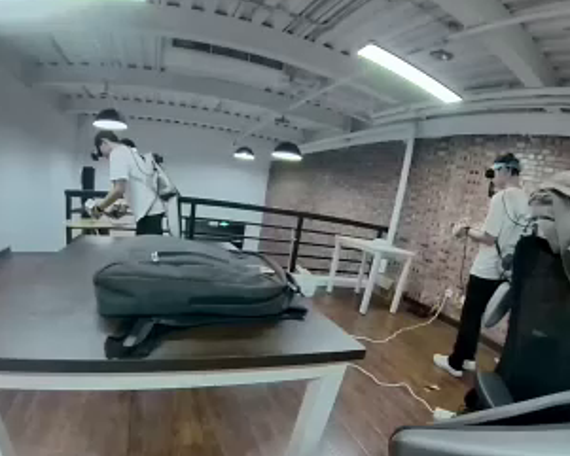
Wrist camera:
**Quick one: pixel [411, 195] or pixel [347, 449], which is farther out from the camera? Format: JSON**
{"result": "pixel [411, 195]"}

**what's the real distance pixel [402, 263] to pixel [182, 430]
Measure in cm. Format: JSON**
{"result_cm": 380.2}

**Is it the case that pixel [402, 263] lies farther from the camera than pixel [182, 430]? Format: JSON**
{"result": true}

